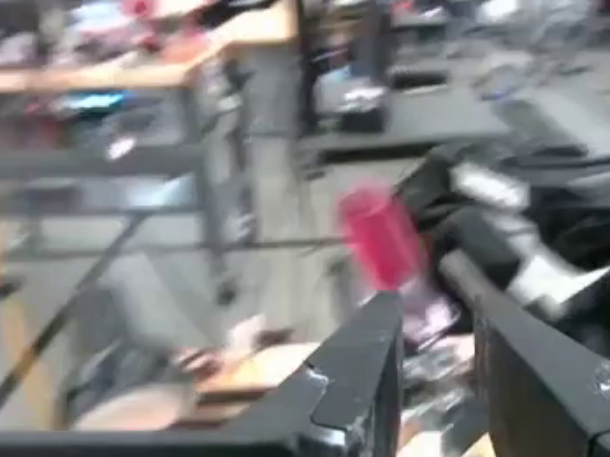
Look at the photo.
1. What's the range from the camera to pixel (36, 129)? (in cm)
about 269.7 centimetres
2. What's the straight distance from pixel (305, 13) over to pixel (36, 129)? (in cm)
about 173.7 centimetres
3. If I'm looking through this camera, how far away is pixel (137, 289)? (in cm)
about 292.7 centimetres
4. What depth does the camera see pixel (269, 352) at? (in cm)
about 108.3 centimetres
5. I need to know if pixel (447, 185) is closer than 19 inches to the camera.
yes
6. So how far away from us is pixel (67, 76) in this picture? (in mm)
about 2458 millimetres
